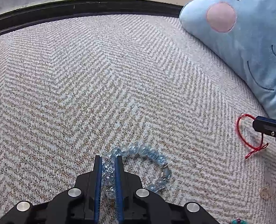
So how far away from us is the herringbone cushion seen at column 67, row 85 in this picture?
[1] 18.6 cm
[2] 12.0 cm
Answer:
[1]
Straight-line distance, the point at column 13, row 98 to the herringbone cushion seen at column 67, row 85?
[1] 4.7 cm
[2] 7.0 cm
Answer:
[2]
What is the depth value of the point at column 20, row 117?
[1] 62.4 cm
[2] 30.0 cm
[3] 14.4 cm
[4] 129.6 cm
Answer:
[3]
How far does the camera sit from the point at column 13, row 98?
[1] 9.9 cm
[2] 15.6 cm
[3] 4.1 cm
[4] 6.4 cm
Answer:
[2]
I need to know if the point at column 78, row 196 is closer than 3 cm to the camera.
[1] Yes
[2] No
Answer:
[2]
